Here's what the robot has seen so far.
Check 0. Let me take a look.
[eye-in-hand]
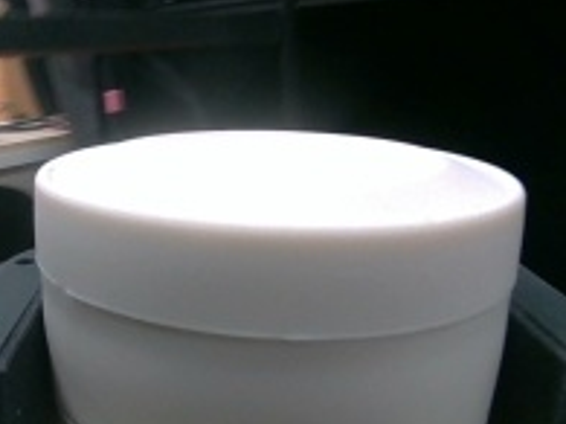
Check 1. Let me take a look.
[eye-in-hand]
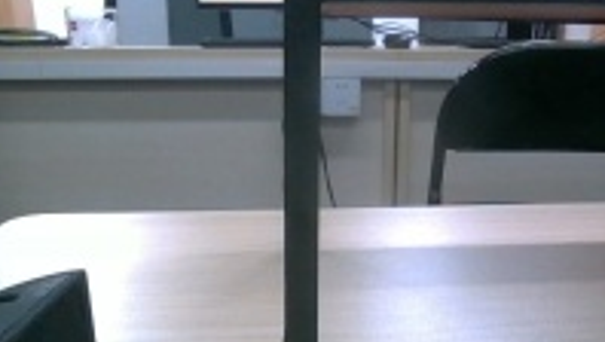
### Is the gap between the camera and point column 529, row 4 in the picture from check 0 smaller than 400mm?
no

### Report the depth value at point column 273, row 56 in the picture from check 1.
1368mm

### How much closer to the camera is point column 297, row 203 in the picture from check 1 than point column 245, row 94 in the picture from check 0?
1395mm

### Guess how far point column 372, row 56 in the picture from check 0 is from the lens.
1141mm

